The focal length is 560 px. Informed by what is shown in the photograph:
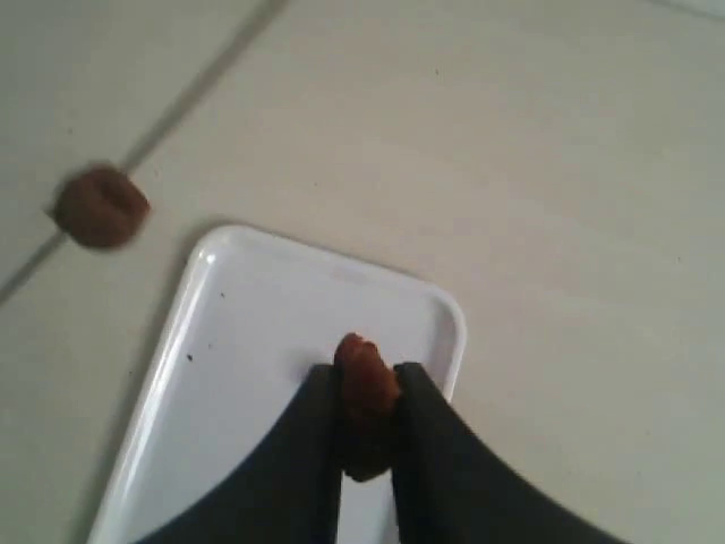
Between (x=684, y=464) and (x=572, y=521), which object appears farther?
(x=684, y=464)

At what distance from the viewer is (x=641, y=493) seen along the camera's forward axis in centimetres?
33.2

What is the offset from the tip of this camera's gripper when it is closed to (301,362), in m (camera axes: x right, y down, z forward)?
(-0.041, 0.041, 0.253)

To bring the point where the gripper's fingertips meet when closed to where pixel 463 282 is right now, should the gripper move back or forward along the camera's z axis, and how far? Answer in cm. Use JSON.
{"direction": "forward", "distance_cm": 25.1}

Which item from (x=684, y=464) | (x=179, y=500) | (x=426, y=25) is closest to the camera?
(x=684, y=464)

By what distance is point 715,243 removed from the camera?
0.354m

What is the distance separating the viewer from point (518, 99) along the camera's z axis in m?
0.390

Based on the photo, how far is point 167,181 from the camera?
41.3 centimetres

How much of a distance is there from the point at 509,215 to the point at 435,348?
10.2 cm

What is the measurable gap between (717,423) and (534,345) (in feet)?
0.368

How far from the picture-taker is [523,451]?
1.135 feet

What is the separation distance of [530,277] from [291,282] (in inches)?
6.28

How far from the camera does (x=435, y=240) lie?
0.379m

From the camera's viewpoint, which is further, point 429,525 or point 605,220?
point 605,220

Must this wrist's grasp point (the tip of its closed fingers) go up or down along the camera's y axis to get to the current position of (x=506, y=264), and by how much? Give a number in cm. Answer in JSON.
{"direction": "up", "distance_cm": 2.4}

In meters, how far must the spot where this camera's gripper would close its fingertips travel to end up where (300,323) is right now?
0.261

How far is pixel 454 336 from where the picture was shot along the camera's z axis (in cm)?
35.8

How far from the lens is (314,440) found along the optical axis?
8.5cm

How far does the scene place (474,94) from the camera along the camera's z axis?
395mm

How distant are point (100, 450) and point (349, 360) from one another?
13.42 inches

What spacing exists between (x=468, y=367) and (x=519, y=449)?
0.186 feet

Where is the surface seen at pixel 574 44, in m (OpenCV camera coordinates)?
(0.149, -0.143, 0.392)

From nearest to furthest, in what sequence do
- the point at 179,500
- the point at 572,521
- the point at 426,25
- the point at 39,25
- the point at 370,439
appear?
1. the point at 572,521
2. the point at 370,439
3. the point at 179,500
4. the point at 426,25
5. the point at 39,25

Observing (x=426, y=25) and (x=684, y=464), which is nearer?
(x=684, y=464)

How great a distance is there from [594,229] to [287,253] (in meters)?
0.205

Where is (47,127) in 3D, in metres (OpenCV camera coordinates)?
(-0.242, -0.095, 0.434)

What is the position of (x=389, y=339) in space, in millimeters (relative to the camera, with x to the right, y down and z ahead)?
(19, 59, 369)
